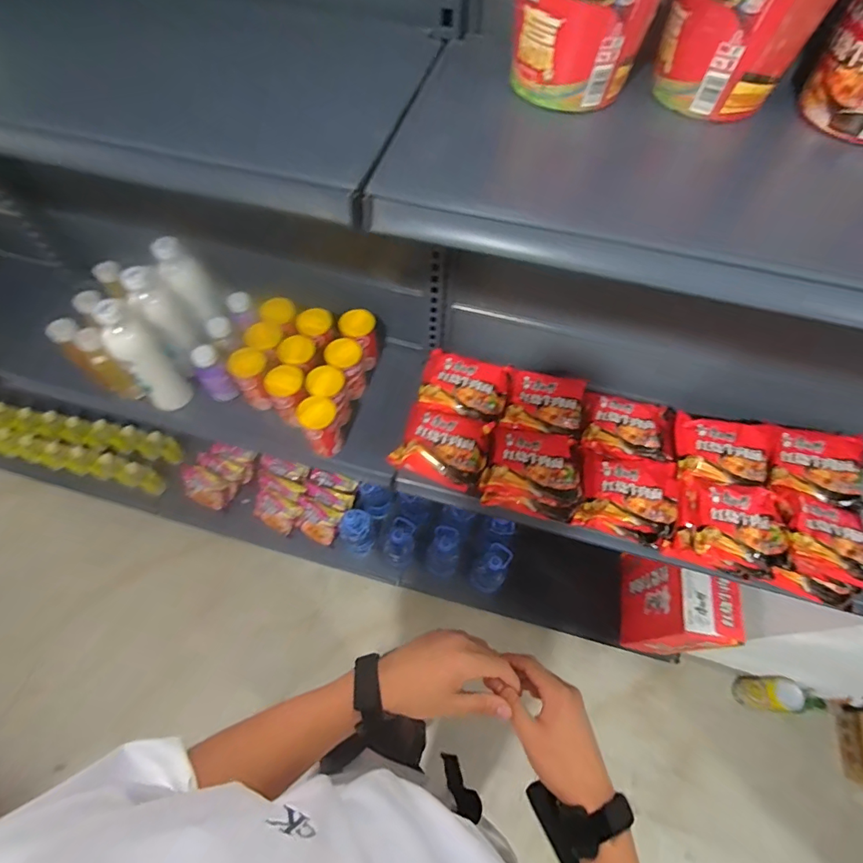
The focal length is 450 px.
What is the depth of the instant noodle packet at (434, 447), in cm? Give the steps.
Opposite edges: (403, 436), (487, 460)
True size ≈ 16.2 cm
Apparent size = √((487 − 403)² + (460 − 436)²) = 87 px
Depth = focal length × true size ÷ apparent size = 450 × 16.2 ÷ 87 = 83.8 cm
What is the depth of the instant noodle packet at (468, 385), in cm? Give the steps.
Opposite edges: (422, 373), (507, 398)
True size ≈ 17.4 cm
Apparent size = √((507 − 422)² + (398 − 373)²) = 89 px
Depth = focal length × true size ÷ apparent size = 450 × 17.4 ÷ 89 = 88.0 cm
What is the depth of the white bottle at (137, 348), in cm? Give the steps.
Opposite edges: (97, 303), (185, 406)
True size ≈ 25.3 cm
Apparent size = √((185 − 97)² + (406 − 303)²) = 135 px
Depth = focal length × true size ÷ apparent size = 450 × 25.3 ÷ 135 = 84.3 cm
